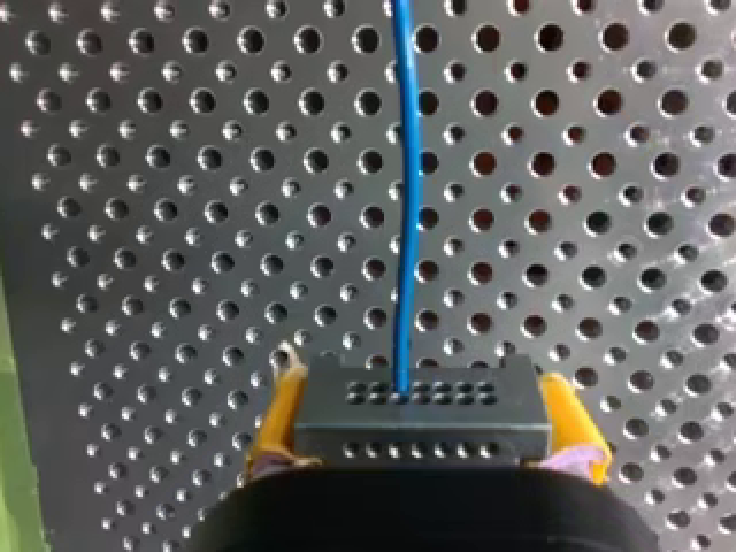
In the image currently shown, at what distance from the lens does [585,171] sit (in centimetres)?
23.3

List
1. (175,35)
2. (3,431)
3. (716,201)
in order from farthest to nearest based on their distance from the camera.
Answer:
(3,431)
(175,35)
(716,201)

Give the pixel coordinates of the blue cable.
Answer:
(405, 173)

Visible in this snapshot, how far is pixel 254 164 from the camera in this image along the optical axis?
258 mm

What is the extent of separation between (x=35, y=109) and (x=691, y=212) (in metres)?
0.239

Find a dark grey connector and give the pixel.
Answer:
[422,422]

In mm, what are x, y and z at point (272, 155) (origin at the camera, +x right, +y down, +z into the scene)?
(-35, -44, 259)

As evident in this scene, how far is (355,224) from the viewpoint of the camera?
25.7cm

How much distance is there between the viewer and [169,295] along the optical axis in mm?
283

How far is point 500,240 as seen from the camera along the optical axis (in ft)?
0.812

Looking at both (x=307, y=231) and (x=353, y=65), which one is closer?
(x=353, y=65)

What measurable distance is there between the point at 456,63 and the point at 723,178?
3.80 inches

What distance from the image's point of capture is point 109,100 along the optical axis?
265 mm

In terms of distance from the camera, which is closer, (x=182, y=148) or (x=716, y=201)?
(x=716, y=201)

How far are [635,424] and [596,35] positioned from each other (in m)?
0.145

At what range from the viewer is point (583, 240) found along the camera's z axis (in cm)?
24.1

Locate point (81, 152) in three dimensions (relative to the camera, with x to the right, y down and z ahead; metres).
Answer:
(-0.107, -0.046, 0.271)

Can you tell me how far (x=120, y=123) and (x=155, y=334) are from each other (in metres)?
0.085

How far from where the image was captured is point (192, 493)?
315mm
